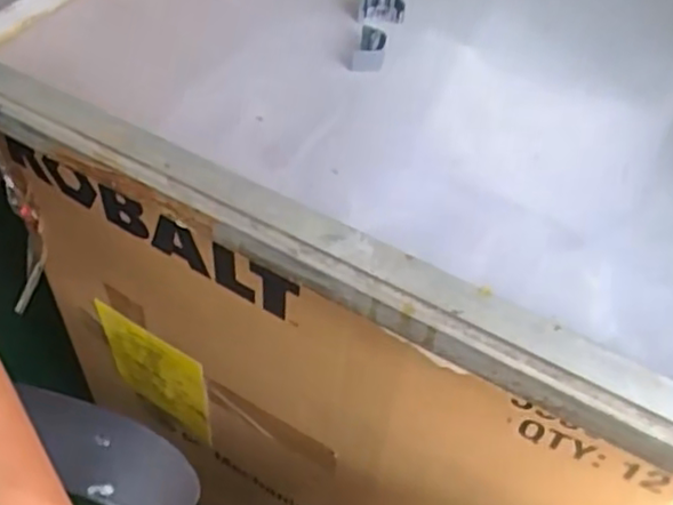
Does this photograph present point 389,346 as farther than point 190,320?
No

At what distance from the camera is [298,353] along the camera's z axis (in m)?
0.55

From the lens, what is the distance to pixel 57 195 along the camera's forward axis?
601 millimetres

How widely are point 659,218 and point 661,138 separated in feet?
0.21

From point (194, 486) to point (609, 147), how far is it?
0.38 m

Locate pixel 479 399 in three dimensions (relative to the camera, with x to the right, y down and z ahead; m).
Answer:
(0.090, 0.093, 0.472)

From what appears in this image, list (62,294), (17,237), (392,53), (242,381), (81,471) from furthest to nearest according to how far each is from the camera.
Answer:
(17,237) > (62,294) > (242,381) > (392,53) > (81,471)

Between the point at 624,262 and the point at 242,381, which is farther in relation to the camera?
the point at 242,381

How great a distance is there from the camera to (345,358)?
524 millimetres

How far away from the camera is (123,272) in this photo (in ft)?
2.04

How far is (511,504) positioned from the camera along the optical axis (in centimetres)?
54.9

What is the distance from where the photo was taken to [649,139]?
585 millimetres

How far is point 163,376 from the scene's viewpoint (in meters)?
0.74

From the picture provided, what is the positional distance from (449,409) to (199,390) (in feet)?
0.96

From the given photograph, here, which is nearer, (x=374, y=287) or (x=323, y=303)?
(x=374, y=287)

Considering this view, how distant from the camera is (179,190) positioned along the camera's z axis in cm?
45.4

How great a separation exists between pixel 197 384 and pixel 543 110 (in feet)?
1.29

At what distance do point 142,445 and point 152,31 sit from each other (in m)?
0.40

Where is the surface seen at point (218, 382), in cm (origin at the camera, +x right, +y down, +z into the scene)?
(-10.6, 11.6, 66.4)

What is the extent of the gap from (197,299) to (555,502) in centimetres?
30.0

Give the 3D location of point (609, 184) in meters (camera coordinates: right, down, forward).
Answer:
(0.207, -0.052, 0.567)

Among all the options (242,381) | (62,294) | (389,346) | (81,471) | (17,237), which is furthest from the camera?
(17,237)

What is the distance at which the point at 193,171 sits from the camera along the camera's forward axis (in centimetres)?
45.3
